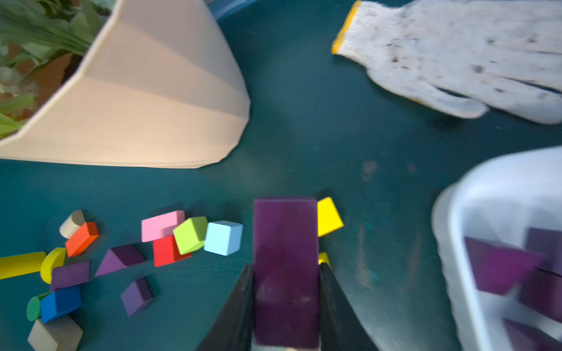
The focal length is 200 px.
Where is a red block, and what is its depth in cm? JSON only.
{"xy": [164, 246], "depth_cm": 24.3}
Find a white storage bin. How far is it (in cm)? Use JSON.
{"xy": [506, 198], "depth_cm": 17.8}
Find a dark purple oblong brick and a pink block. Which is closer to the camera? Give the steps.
Dark purple oblong brick: pixel (285, 217), depth ≈ 8.4 cm
Pink block: pixel (159, 225), depth ≈ 26.9 cm
Comparison: 8.4 < 26.9
Closer to the camera: dark purple oblong brick
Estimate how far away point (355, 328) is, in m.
0.062
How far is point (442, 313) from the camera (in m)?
0.179
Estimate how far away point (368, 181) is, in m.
0.219
